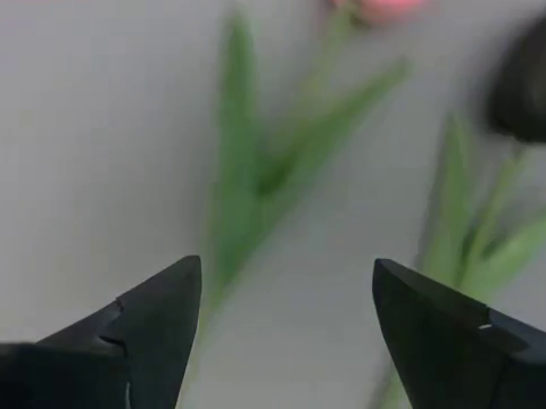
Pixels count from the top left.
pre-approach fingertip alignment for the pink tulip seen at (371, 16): right by 3.0 centimeters; up by 7.3 centimeters
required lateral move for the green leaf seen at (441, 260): right
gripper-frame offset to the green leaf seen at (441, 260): right by 6.9 centimeters; down by 2.0 centimeters; forward by 4.2 centimeters
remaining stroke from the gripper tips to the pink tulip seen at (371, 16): 4.6 centimeters
